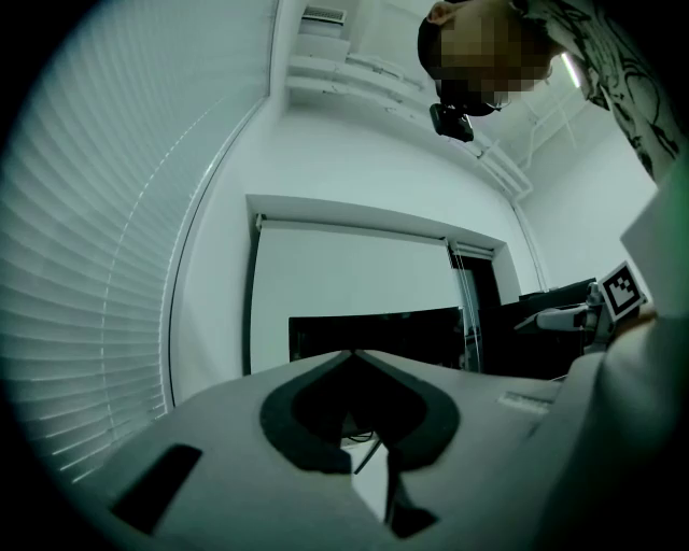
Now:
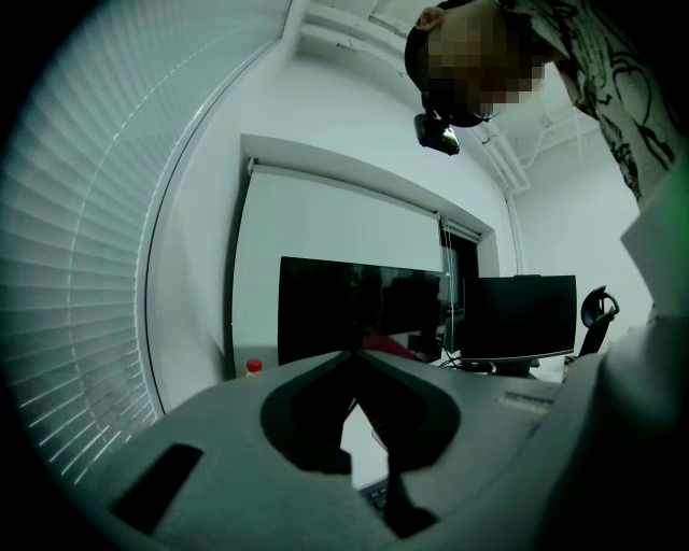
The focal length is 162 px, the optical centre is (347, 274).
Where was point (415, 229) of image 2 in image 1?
[423, 260]
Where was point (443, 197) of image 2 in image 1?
[447, 223]
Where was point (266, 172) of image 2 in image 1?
[274, 227]
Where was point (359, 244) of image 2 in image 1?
[369, 285]
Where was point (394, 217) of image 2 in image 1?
[401, 252]
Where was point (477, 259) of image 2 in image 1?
[494, 275]
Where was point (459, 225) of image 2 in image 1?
[469, 246]
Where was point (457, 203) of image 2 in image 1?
[462, 226]
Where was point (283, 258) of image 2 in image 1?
[292, 319]
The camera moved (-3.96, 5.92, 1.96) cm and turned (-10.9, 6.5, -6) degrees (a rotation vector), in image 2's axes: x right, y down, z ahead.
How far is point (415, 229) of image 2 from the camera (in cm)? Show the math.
In image 1: (423, 260)
Lens distortion: small
With the camera's turn undone = (423, 260) rotated by (10.9, -6.5, 6) degrees = (406, 237)
Disparity in x = 406 - 415 = -9 px, too small to triangulate
Depth by eye ~ 100.2 cm
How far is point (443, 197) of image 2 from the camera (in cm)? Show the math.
In image 1: (447, 223)
Lens distortion: too large to triangulate
Depth by eye ~ 94.5 cm
